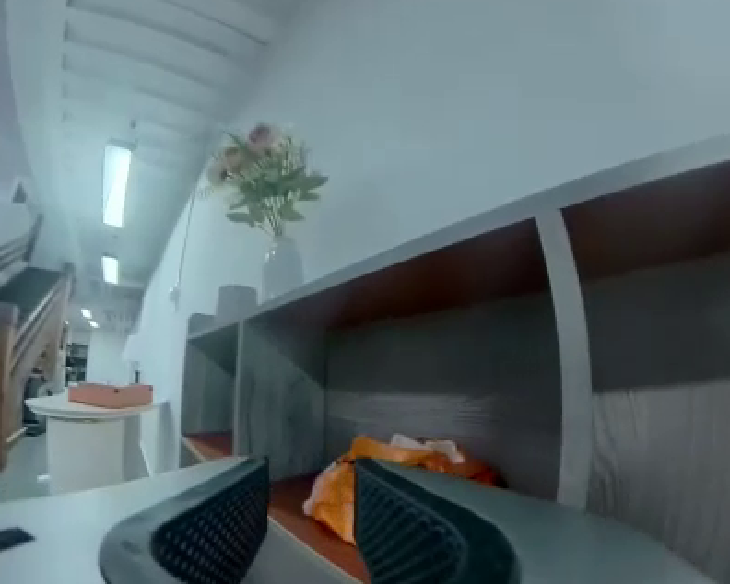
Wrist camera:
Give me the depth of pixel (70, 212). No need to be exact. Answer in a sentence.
Pixel (70, 212) sits about 205 centimetres away.

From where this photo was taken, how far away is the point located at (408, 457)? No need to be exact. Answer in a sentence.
That's 19 centimetres.

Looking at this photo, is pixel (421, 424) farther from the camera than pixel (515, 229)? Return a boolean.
True

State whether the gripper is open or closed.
The gripper is open, with a gap between its two fingers.

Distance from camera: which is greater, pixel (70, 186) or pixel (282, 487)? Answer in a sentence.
Pixel (70, 186) is the farther one.

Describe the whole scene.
A gripper with two dark, textured fingers is in front of a grey shelving unit that has a crumpled orange item in one compartment. A vase of flowers stands on top of the unit against a pale wall. To the left, a reddish box rests on a white round-topped table, and ceiling lights run off into the background.

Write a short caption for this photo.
A gripper reaches toward a shelving unit in a long, brightly lit room.

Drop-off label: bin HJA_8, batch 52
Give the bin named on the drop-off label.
Bin HJA_8

